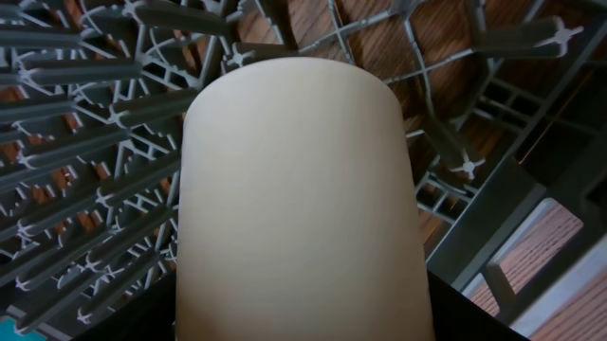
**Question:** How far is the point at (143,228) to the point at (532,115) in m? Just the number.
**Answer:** 0.277

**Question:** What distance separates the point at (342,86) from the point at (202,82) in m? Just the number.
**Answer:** 0.165

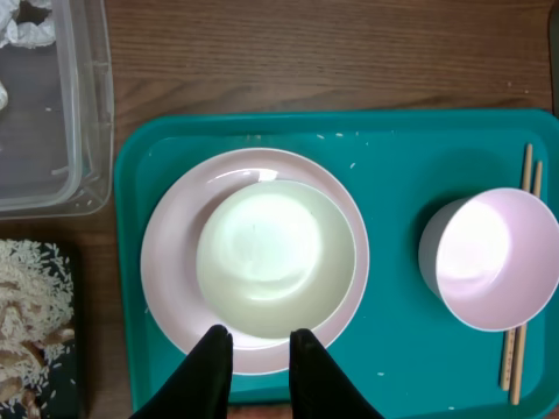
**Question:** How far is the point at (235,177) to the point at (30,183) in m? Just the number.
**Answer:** 0.158

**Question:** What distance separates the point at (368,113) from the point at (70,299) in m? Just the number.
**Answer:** 0.289

